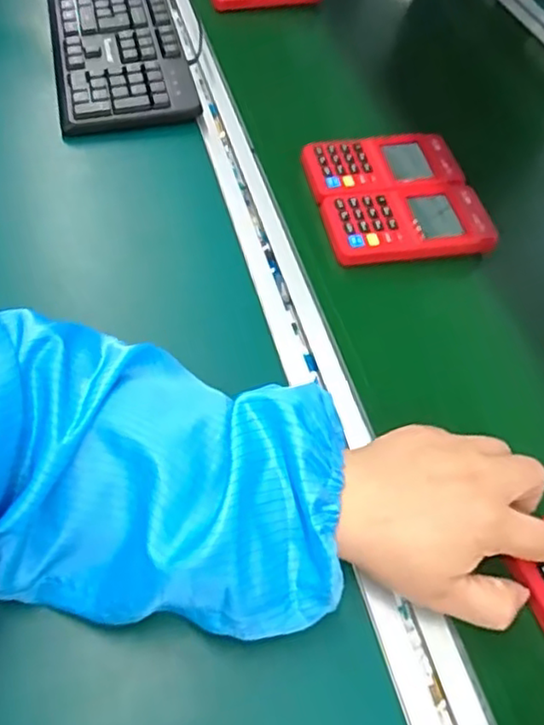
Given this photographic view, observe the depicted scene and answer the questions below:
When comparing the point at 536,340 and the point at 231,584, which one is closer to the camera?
the point at 231,584

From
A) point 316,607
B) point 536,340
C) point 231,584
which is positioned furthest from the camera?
point 536,340

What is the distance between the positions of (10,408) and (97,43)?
0.494 metres

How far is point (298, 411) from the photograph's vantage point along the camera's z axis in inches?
13.66

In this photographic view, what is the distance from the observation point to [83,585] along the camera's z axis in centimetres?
35.5

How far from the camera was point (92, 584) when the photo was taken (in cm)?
35.2

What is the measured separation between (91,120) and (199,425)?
0.367 meters

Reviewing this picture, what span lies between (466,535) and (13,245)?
47.5 cm

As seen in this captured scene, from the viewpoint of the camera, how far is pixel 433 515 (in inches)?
14.20

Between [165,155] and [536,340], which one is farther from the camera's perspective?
[536,340]

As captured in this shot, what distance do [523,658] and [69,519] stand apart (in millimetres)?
273

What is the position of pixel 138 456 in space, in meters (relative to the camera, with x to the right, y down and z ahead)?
(-0.071, 0.048, 0.333)

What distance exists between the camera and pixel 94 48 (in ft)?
2.023

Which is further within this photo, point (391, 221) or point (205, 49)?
point (205, 49)

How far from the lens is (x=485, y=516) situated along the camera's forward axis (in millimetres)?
363

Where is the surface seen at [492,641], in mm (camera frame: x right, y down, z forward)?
(125, 159, 418)

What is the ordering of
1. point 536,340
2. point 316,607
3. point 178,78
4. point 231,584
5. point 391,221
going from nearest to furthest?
point 231,584 < point 316,607 < point 391,221 < point 178,78 < point 536,340

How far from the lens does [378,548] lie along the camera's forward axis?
0.361 m

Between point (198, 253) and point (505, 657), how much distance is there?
0.353m

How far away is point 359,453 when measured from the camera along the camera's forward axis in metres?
0.392

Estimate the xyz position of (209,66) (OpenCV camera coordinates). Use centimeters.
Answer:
(-6.9, -32.7, 65.1)

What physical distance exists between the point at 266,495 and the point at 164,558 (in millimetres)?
63

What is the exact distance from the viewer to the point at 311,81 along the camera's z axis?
1.670m
